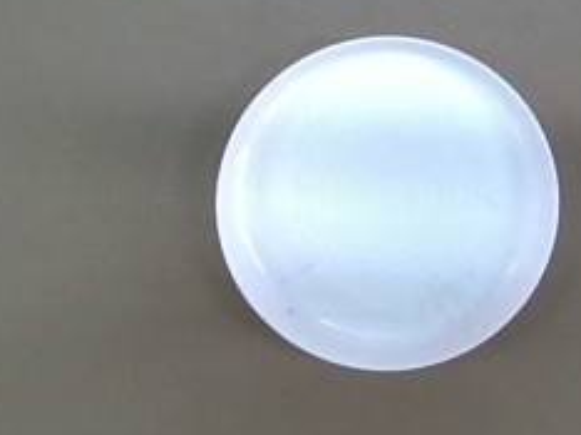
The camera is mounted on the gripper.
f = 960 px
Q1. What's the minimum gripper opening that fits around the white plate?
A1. Roughly 18.4 cm

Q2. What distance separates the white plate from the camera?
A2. Roughly 52.6 cm

